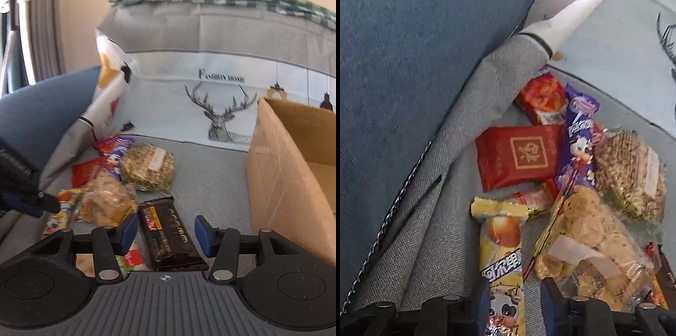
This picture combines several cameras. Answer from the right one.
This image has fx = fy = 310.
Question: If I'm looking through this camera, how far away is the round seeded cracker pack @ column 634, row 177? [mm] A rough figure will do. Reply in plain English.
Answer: 252 mm.

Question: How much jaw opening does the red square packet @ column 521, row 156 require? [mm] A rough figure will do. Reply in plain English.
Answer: Roughly 70 mm.

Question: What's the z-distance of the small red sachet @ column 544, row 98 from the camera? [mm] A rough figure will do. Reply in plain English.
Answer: The camera is 297 mm from the small red sachet @ column 544, row 98.

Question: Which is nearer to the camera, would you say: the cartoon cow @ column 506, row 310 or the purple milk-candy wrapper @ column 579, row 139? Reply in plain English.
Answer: It looks like the cartoon cow is nearer.

